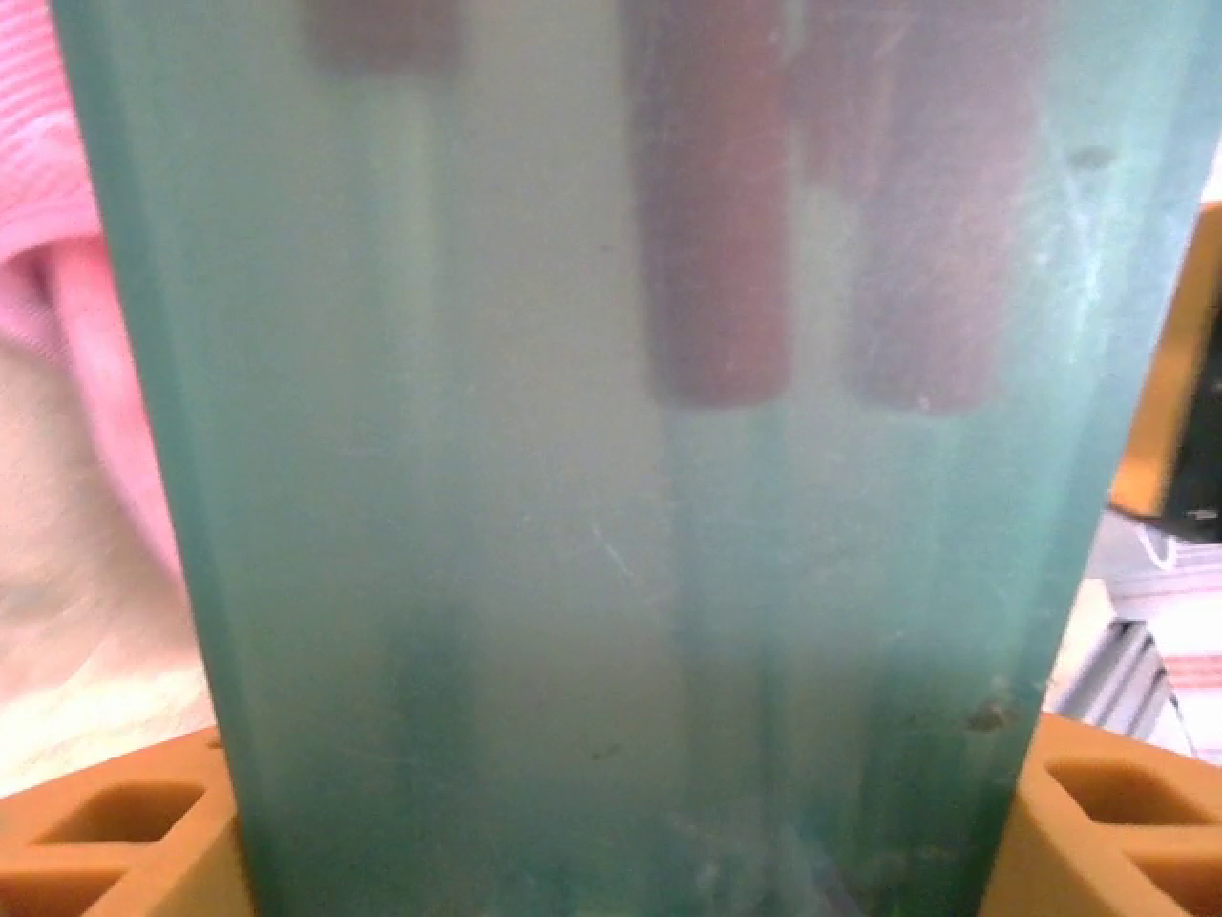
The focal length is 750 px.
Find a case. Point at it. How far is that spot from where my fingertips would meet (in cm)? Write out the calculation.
Where the fingertips would meet: at (609, 725), depth ≈ 9.4 cm
Case: at (631, 480), depth ≈ 5.0 cm
Forward = object depth - fingertip depth = 5.0 - 9.4 = -4.4 cm
Right of the fingertips ≈ 0.1 cm
Down from the fingertips ≈ -3.2 cm
Total distance = √(forward² + right² + down²) = √((-4.4)² + 0.1² + (-3.2)²) = 5.4 cm
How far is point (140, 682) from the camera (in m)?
0.183
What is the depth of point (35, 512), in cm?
17.8
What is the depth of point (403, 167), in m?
0.044
